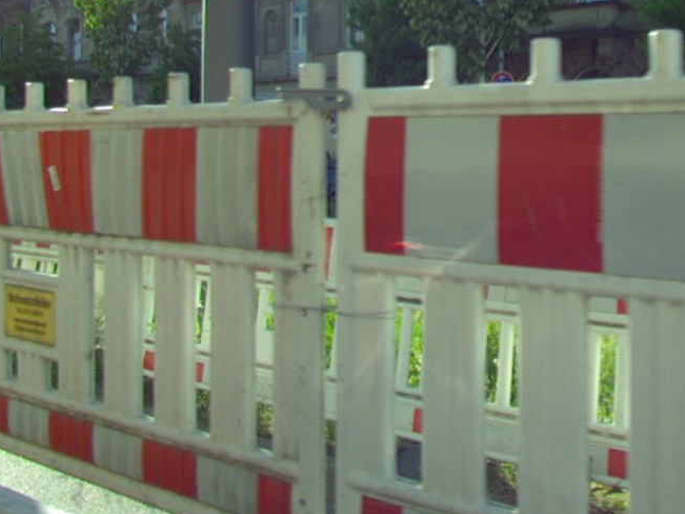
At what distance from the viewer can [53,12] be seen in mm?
51428

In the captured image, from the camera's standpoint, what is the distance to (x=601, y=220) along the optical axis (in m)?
15.6

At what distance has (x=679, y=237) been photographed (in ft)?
74.2

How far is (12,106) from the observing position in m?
53.0

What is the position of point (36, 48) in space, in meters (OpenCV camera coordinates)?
(-12.81, -8.49, 43.53)

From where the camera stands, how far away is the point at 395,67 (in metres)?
1.95

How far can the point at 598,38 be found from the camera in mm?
29805

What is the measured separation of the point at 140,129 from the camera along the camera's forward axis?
7.79ft

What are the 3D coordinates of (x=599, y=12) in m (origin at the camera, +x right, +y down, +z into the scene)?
(7.49, -6.92, 29.88)

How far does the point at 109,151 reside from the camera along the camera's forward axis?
2.49 meters

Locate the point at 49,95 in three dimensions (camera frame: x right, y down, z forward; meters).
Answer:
(-12.24, -6.59, 43.71)

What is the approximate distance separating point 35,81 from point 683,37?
27.8 metres

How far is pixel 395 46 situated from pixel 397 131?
6.1 inches

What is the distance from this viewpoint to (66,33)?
51.0 metres
